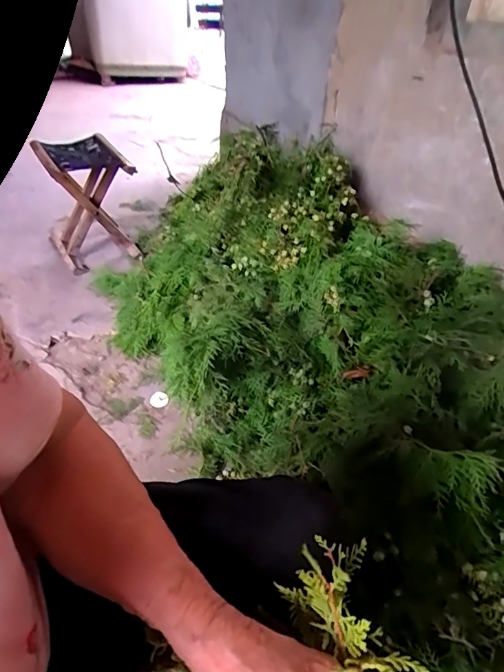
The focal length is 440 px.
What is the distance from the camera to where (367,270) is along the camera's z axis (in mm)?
854

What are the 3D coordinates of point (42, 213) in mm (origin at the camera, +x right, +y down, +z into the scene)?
(-911, -531, 1906)

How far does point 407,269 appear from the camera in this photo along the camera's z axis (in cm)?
92.4

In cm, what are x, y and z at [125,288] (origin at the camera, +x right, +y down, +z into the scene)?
(-35.4, -13.4, 122.9)

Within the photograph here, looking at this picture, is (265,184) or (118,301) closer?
(265,184)

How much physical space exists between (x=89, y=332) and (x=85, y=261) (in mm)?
345

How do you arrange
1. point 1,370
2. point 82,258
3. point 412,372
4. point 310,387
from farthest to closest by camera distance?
point 82,258, point 310,387, point 412,372, point 1,370

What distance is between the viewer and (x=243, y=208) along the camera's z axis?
113.1cm

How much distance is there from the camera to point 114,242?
1.558m

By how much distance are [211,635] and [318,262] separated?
808 mm

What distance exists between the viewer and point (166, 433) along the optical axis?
96.5cm

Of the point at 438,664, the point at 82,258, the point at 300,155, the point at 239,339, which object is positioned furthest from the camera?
the point at 82,258

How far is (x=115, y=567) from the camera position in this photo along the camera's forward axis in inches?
11.44

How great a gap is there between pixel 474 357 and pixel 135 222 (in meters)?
1.337

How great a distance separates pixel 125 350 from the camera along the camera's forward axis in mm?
1178

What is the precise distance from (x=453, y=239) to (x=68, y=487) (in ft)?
3.414

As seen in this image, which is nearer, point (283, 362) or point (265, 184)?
point (283, 362)

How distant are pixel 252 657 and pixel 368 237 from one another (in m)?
0.884

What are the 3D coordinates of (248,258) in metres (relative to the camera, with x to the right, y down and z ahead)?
(-0.009, -0.192, 1.090)

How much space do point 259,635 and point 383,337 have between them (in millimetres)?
625

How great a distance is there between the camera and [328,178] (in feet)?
3.645

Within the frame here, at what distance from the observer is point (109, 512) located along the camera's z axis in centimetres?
30.4
